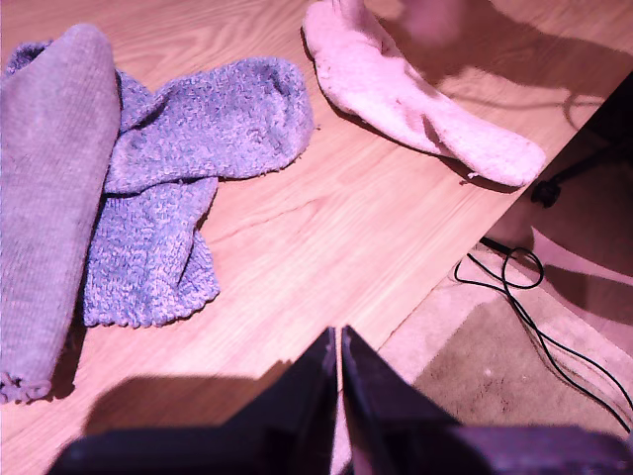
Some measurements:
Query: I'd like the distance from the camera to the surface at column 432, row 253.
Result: About 12.0 inches
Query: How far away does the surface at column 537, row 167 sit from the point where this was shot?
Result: About 13.6 inches
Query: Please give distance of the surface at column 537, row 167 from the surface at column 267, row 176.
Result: About 8.1 inches
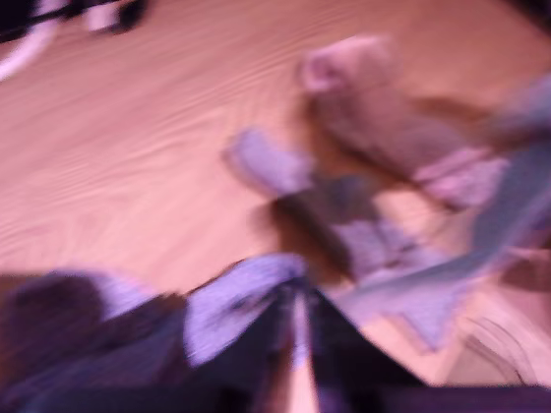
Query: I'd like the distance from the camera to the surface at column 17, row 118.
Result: About 13.7 inches
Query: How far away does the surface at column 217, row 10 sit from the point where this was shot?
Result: About 18.6 inches
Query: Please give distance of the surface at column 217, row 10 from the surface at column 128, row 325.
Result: About 13.3 inches
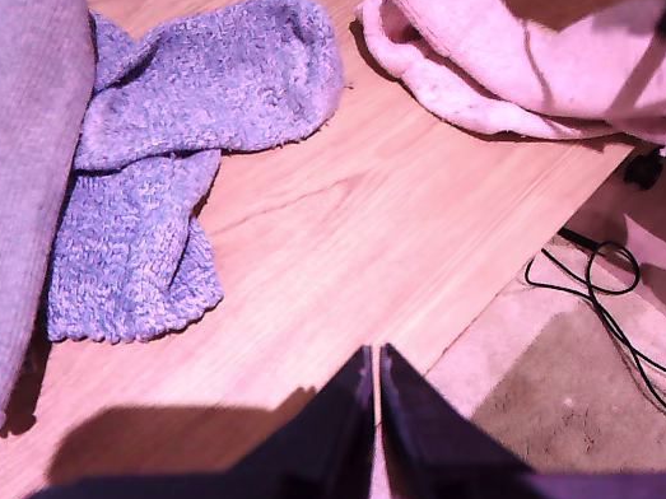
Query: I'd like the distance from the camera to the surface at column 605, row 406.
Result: About 42.6 inches
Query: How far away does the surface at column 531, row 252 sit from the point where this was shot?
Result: About 11.9 inches
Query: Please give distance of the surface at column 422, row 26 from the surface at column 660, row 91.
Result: About 5.3 inches
